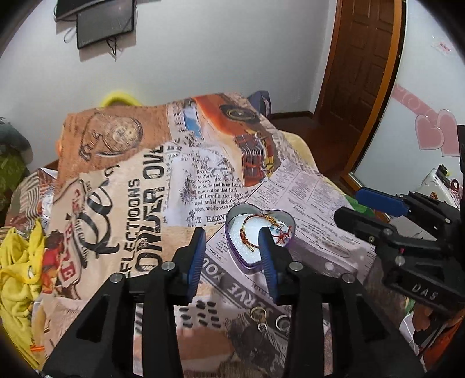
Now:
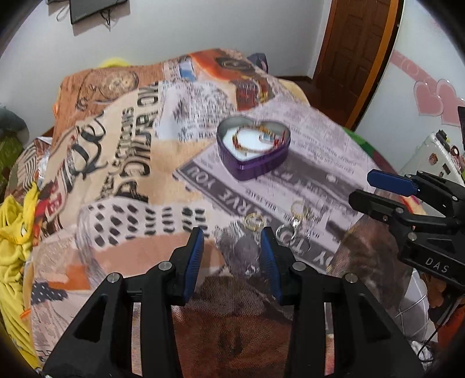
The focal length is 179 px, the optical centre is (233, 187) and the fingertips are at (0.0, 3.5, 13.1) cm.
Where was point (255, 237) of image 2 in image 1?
[259, 327]
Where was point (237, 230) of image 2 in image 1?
[244, 320]
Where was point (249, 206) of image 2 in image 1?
[254, 299]
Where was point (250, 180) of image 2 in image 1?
[255, 273]
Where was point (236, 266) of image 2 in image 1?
[242, 351]
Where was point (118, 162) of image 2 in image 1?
[130, 246]
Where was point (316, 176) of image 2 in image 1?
[316, 265]
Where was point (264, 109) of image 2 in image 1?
[270, 184]
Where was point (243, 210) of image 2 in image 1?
[249, 303]
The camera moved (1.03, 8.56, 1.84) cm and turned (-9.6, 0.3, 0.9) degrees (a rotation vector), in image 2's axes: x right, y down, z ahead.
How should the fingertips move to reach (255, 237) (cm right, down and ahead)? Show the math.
Match in image 1: (259, 327)
Lens distortion: too large to triangulate
Estimated depth ≈ 16.9 cm
Right of the camera ≈ 2.2 cm
Down from the camera ≈ 4.9 cm
From the fingertips = (right, down, depth) − fingertips = (2.2, 4.9, 16.9) − (0.0, 3.5, 13.1) = (2.2, 1.4, 3.8) cm
Would closing now pinch that exact spot? no
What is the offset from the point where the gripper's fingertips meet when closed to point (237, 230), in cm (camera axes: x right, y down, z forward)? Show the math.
Match in image 1: (244, 320)
Lens distortion: too large to triangulate
Estimated depth ≈ 17.4 cm
Right of the camera = (x − centre x) × depth ÷ focal length = (237 − 233) × 17.4 ÷ 179 = 0.4 cm
Down from the camera = (y − centre y) × depth ÷ focal length = (230 − 187) × 17.4 ÷ 179 = 4.2 cm
From the fingertips = (right, down, depth) − fingertips = (0.4, 4.2, 17.4) − (0.0, 3.5, 13.1) = (0.4, 0.7, 4.3) cm
Would closing now pinch that exact spot? no
